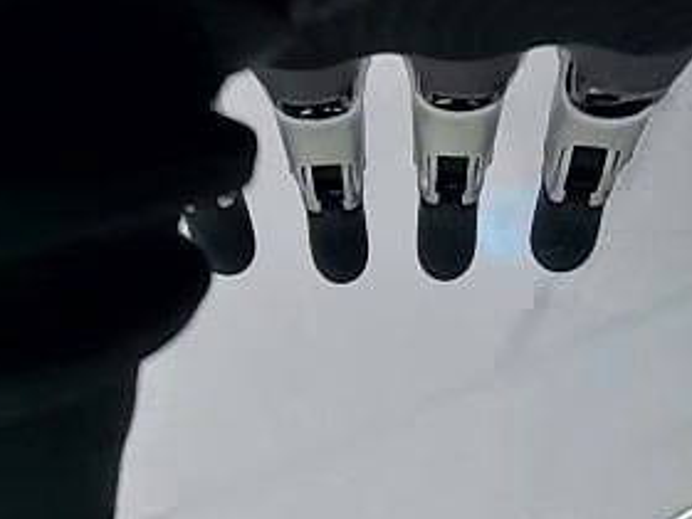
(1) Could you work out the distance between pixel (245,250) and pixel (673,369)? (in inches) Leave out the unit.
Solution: 15
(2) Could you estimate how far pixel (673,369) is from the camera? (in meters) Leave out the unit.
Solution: 0.50
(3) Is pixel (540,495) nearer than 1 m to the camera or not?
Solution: yes
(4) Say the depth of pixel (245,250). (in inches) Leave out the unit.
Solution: 9
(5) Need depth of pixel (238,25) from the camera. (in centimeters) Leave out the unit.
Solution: 6
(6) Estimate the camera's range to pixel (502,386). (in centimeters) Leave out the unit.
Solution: 51
